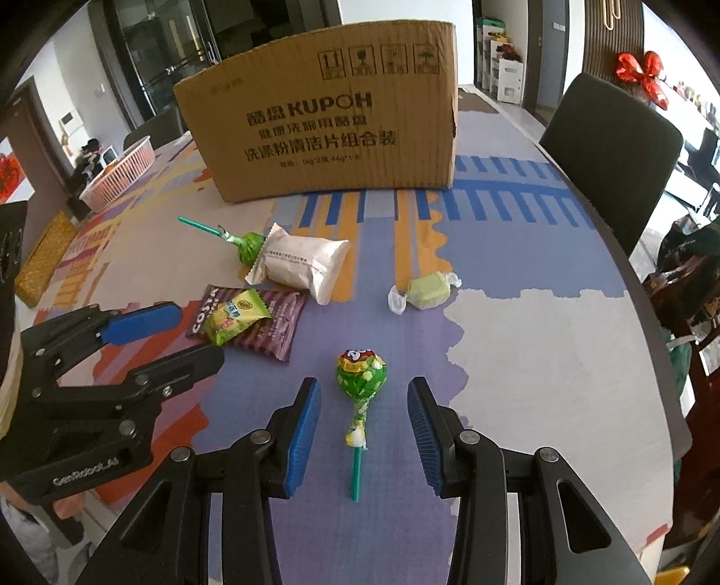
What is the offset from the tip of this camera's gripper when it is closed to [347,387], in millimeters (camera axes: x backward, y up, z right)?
(-2, -1, -9)

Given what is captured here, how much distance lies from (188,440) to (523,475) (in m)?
0.181

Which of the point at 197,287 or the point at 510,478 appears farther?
the point at 197,287

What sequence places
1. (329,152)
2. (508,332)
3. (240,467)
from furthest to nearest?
(329,152) → (508,332) → (240,467)

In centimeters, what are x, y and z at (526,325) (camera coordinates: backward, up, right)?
(-15.2, -0.9, 10.2)

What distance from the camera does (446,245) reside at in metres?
0.193

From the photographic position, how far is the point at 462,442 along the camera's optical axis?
0.242ft

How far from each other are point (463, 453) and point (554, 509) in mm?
34

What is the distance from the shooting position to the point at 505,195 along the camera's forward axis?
0.219 m

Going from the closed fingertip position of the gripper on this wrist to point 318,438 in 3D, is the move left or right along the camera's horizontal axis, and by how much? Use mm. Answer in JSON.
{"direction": "left", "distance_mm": 25}

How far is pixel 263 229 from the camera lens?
0.232 metres

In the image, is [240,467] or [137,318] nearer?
[240,467]

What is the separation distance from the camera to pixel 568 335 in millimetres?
143

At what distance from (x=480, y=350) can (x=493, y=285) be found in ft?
0.161

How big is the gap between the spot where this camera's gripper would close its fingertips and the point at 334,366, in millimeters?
33

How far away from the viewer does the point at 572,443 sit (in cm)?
10.9

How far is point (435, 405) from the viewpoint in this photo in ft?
0.309

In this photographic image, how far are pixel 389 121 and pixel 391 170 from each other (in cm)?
4.7

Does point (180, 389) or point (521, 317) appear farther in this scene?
point (521, 317)

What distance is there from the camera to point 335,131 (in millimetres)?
187

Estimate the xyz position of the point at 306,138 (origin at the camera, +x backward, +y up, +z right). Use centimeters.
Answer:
(-19.4, 14.1, -4.8)

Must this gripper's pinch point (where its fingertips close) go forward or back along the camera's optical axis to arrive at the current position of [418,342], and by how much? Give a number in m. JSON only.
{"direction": "forward", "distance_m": 0.028}

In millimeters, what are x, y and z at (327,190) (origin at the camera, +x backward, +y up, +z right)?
(-250, 116, -36)

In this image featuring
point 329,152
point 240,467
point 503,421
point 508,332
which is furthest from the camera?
point 329,152

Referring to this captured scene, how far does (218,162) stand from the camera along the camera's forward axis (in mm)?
213

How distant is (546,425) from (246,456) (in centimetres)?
14.6

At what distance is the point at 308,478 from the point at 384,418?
0.052 m
